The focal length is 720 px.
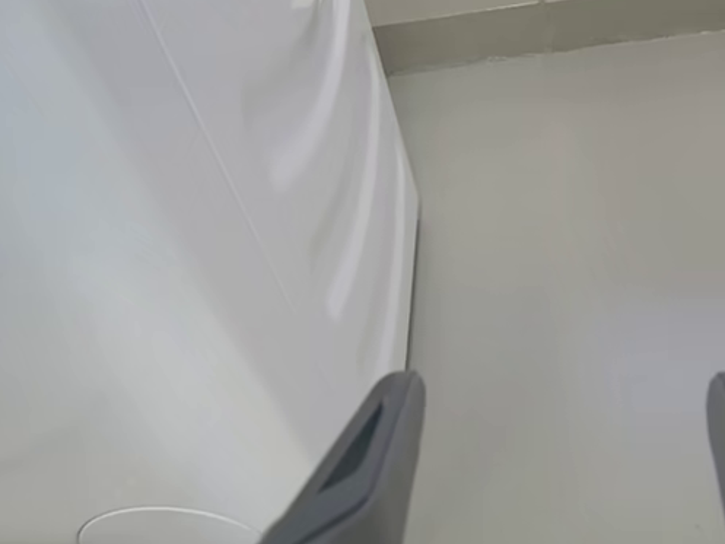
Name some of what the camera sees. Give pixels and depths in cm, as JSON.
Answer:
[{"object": "washing machine", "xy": [48, 193], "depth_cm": 26.5}]

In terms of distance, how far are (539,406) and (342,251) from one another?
19.3 cm

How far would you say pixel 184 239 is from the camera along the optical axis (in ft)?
0.904

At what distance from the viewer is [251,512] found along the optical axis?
15.70 inches

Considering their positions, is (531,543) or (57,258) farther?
(531,543)

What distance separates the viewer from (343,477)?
0.090 m

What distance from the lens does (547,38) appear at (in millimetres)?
910

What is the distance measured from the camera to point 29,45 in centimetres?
22.8

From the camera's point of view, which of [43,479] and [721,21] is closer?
[43,479]

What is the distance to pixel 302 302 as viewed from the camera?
0.372m

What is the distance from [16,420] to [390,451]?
30.6 cm

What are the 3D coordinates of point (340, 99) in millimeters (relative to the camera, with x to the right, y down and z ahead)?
(-12, -112, 487)

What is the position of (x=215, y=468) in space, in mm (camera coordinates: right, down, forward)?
(-68, 96, 373)

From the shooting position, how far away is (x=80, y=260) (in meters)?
0.284

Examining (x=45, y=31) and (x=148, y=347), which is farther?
(x=148, y=347)

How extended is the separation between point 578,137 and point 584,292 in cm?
24.4

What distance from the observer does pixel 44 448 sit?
368 millimetres

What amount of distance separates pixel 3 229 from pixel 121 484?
0.161m
